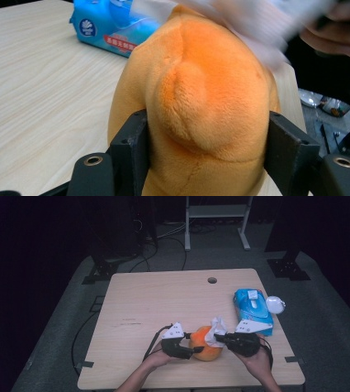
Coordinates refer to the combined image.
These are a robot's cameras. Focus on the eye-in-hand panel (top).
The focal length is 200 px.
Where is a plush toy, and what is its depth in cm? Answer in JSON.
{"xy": [203, 105], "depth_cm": 7.4}
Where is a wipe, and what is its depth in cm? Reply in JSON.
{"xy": [263, 27], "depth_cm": 11.0}
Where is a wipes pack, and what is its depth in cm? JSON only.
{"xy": [107, 25], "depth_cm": 30.3}
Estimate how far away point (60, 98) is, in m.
0.234
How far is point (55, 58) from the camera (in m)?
0.297
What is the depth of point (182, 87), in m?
0.073
